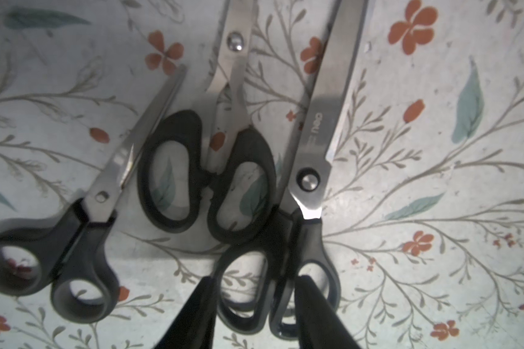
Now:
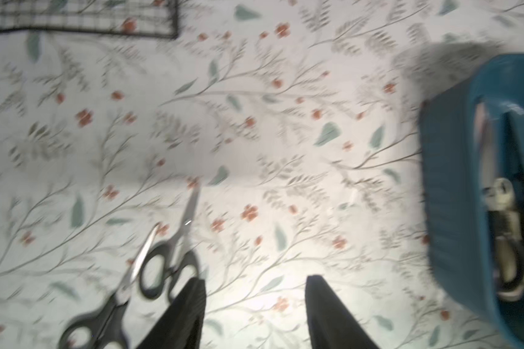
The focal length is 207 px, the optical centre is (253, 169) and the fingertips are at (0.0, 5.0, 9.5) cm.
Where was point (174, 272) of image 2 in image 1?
[215, 176]
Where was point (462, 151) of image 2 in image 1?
out of view
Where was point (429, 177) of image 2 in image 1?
out of view
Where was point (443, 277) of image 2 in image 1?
out of view
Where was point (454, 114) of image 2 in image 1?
out of view
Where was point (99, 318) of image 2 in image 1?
[53, 238]
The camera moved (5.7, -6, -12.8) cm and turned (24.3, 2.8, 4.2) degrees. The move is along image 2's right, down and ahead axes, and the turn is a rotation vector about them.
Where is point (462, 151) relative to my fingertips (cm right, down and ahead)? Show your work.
Same point in image 1: out of view, so can't triangulate
Estimated depth ≈ 18.4 cm
Right of the camera ≈ 18.7 cm
Down from the camera ≈ -1.5 cm
From the fingertips = (right, down, depth) - fingertips = (18.7, -1.5, 18.4) - (0.0, 5.0, 9.5) = (18.7, -6.5, 8.9) cm
Would closing now pinch that exact spot? no
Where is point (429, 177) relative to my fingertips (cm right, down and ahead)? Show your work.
Same point in image 1: out of view, so can't triangulate
Estimated depth ≈ 22.5 cm
Right of the camera ≈ 19.3 cm
Down from the camera ≈ 0.9 cm
From the fingertips = (right, down, depth) - fingertips = (19.3, 0.9, 22.5) - (0.0, 5.0, 9.5) = (19.3, -4.1, 13.0) cm
Would closing now pinch that exact spot? no
